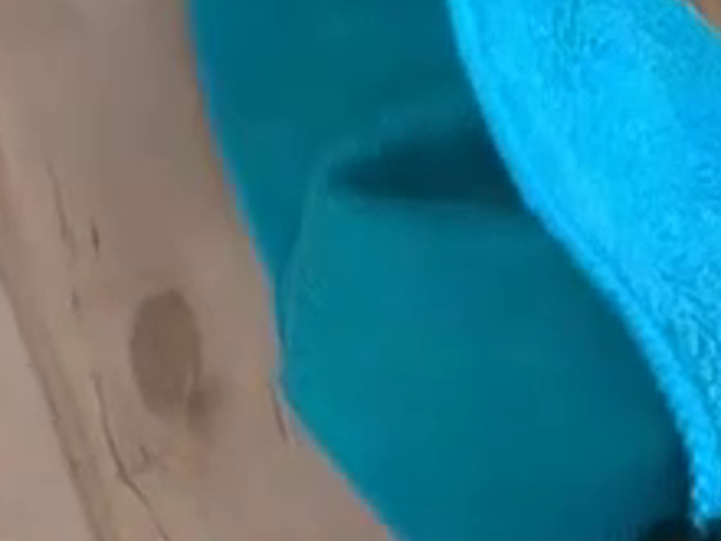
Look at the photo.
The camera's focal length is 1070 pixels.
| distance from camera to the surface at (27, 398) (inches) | 10.5 |
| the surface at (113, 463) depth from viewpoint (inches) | 10.1 |
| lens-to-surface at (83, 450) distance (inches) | 10.2 |
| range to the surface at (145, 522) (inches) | 9.9 |
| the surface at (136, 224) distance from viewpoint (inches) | 10.7 |
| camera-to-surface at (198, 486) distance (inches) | 9.9 |
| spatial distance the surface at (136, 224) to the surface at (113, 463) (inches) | 2.2 |
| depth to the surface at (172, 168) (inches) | 10.8 |
